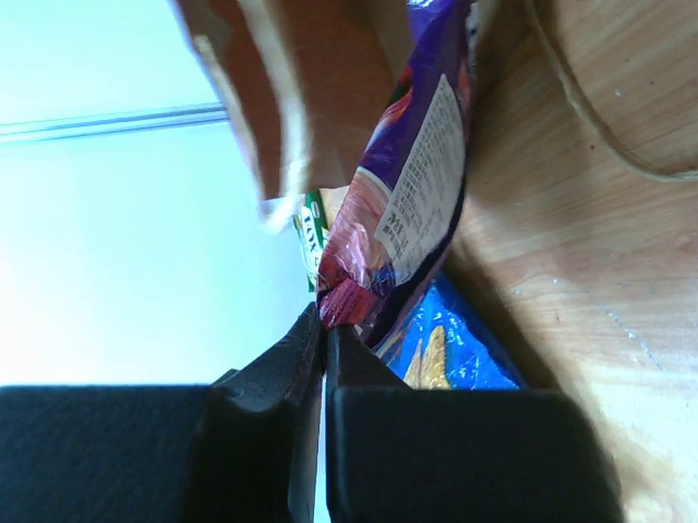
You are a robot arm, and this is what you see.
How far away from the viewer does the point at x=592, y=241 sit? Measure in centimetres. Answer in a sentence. I'd say 16.6 centimetres.
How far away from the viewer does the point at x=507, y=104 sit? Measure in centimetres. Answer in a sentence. I'd say 19.7 centimetres.
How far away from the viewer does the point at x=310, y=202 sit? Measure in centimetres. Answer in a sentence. I'd say 60.6 centimetres.
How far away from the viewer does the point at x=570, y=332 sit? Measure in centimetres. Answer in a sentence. I'd say 18.7 centimetres.
